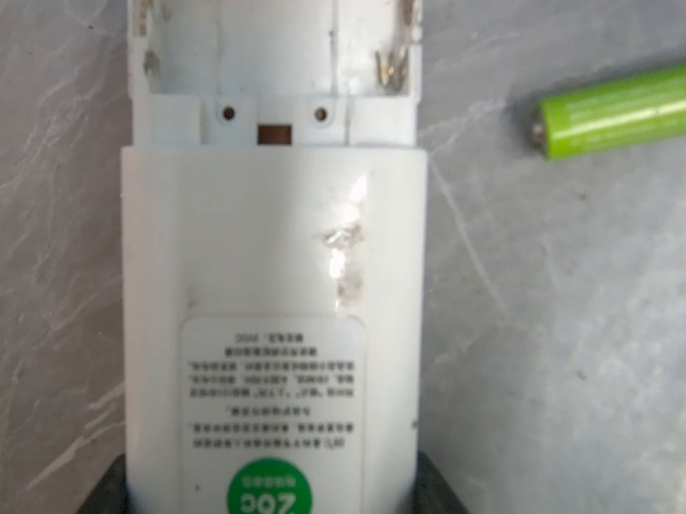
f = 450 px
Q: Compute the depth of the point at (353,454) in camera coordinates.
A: The depth is 8cm.
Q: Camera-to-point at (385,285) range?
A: It's 8cm away.
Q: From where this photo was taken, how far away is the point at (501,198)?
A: It's roughly 9cm from the lens.
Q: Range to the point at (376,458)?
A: Somewhere near 8cm.
